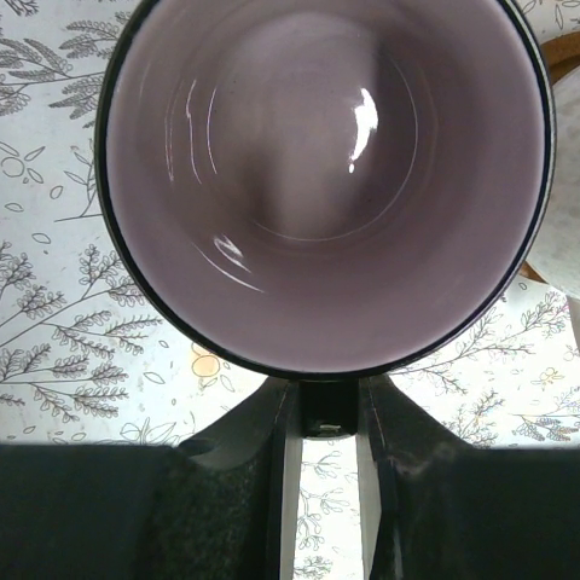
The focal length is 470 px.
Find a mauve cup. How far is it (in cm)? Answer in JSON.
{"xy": [323, 172], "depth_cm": 12.9}
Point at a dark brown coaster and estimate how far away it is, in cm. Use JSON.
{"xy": [573, 48], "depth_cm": 19.4}
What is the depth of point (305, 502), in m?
0.248
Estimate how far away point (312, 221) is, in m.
0.133
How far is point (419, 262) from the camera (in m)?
0.115
